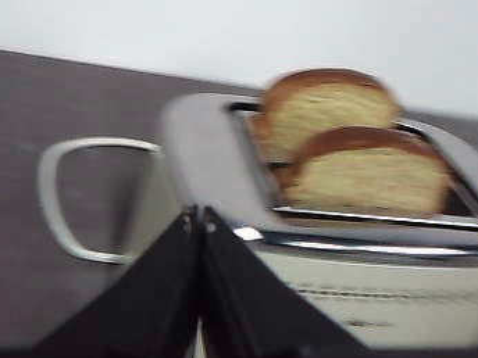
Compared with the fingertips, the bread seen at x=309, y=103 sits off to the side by 7 cm right.
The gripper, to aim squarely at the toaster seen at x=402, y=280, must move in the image down.
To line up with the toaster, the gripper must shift right.
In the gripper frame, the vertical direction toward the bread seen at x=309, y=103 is down.
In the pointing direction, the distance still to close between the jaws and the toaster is 19 cm.
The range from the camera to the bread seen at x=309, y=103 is 42 cm.
